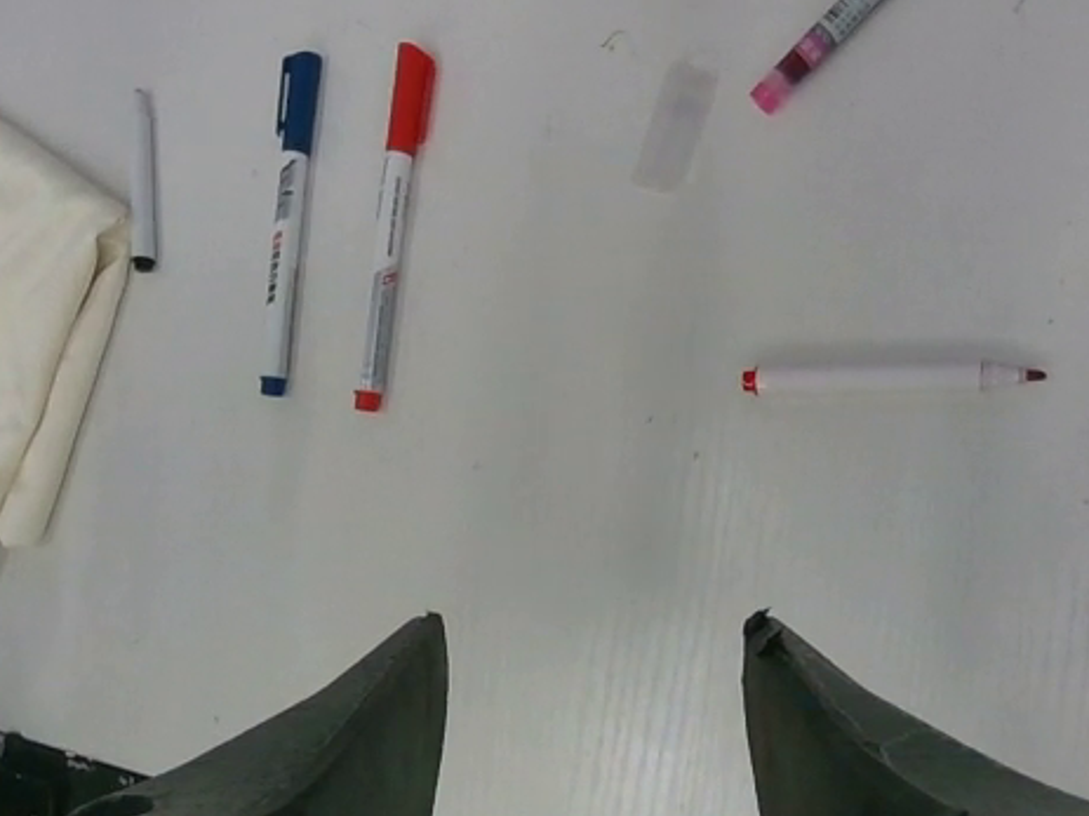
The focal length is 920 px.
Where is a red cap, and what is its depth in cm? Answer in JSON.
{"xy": [412, 64], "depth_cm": 34.5}
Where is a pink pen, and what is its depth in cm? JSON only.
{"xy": [836, 27], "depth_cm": 28.4}
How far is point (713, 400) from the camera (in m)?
0.304
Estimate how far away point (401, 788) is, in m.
0.111
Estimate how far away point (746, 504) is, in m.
0.299
